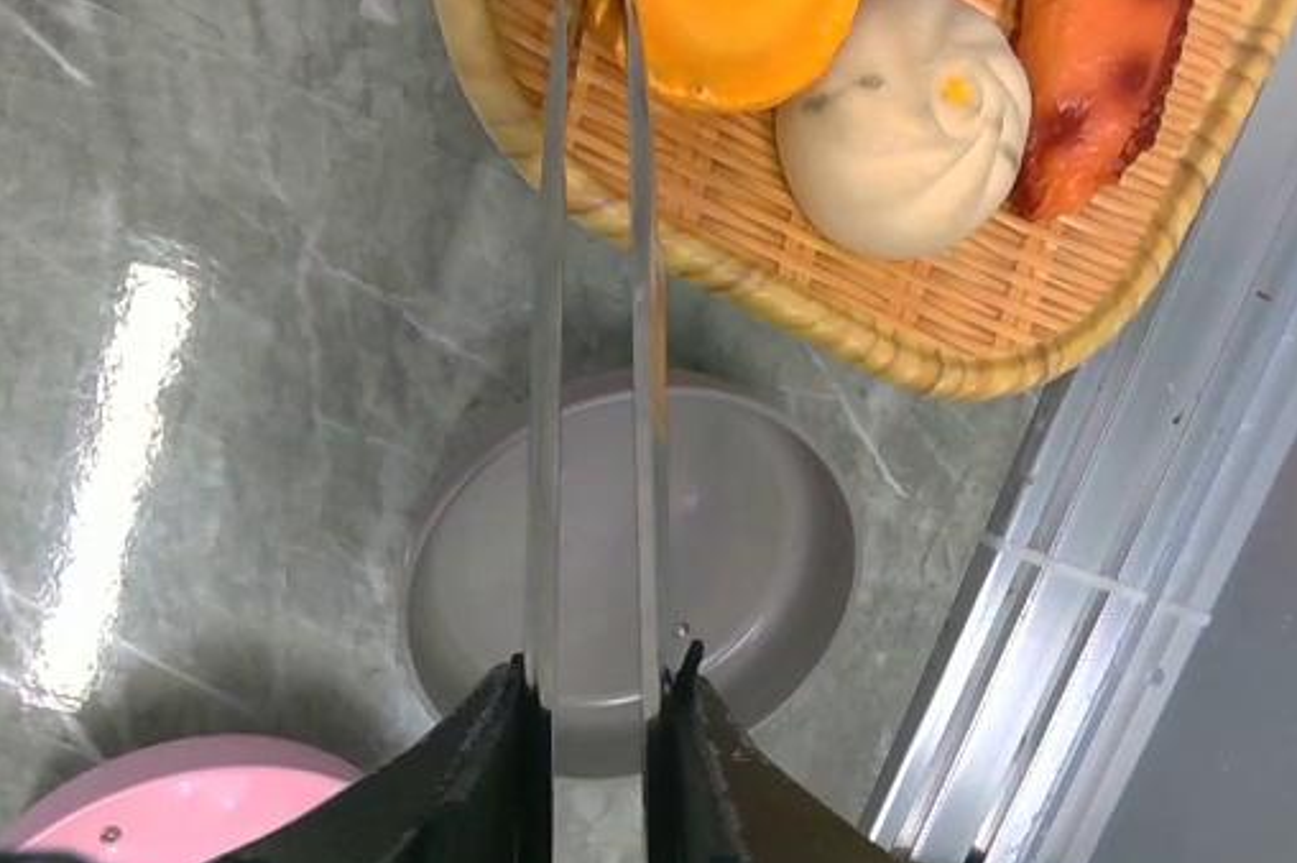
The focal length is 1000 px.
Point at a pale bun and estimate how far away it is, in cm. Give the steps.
Position in the image: (905, 108)
Edges: (831, 71), (1004, 198)
Apparent size = sqrt((1004 - 831)**2 + (198 - 71)**2) = 215 px
Actual size ~ 4.8 cm
Depth = focal length * actual size / apparent size = 1000 * 4.8 / 215 = 22.3 cm
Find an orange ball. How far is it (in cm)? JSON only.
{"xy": [751, 16], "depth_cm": 20.0}
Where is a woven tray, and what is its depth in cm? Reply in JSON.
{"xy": [905, 312], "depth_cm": 24.8}
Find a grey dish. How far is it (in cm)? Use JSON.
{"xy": [764, 555], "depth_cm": 27.0}
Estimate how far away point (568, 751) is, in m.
0.27
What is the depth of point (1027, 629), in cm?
31.1
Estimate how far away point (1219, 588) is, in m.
0.33
